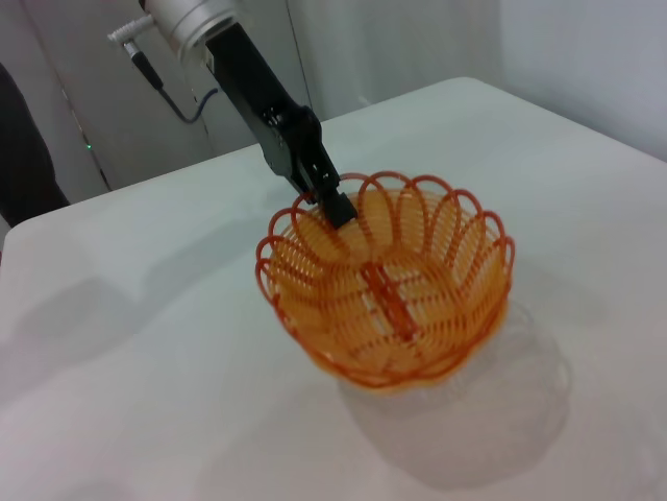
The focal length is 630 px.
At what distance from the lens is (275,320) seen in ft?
1.62

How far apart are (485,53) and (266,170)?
1.191 ft

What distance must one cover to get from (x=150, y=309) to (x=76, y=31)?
141.2 centimetres

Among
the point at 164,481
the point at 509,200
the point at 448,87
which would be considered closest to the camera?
the point at 164,481

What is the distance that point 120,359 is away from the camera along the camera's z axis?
0.48m

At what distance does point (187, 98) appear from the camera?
184.1 cm

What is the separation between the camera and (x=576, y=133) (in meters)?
0.67

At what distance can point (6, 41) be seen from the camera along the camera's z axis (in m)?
1.65

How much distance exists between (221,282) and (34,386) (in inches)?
6.39

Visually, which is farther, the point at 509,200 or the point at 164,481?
the point at 509,200

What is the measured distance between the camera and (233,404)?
1.398 feet

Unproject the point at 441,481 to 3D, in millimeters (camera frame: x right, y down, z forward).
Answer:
(56, 126, 350)

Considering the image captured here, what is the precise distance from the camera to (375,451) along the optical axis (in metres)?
0.38

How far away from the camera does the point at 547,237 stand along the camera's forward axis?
522mm

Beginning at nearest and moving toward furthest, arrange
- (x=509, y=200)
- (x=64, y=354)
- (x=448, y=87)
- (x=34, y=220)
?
(x=64, y=354)
(x=509, y=200)
(x=34, y=220)
(x=448, y=87)

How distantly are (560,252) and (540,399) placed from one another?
0.16 meters

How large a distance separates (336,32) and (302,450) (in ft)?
4.23

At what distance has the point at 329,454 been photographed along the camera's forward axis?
378 mm

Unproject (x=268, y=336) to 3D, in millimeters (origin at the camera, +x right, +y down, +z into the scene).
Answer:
(-55, 64, 479)

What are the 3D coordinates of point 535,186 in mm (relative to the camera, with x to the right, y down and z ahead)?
(182, -62, 591)

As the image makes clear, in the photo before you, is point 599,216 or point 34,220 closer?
point 599,216

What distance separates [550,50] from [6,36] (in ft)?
4.82

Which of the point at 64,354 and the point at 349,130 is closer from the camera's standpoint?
the point at 64,354
